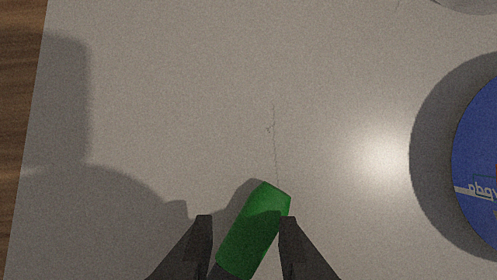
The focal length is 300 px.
Q1. Is the separation between the plug at (251, 234) and the camera under 5cm?
A1. no

Q2. How far is the surface at (260, 113) from me, looking through this camera? Round it.
A2. 12cm

Q3. Along the viewing direction, how far away is the surface at (483, 134)? Round it.
A3. 10cm

Q4. I'd like the distance from the camera to the surface at (282, 2). Round it.
A4. 12cm

Q5. How far are the surface at (282, 2) and the plug at (251, 234) from each other? Round it.
A5. 9cm

Q6. Is the surface at (110, 91) less than 20cm from the camera?
A6. yes

Q7. Estimate depth: the surface at (269, 8). Round it.
A7. 12cm

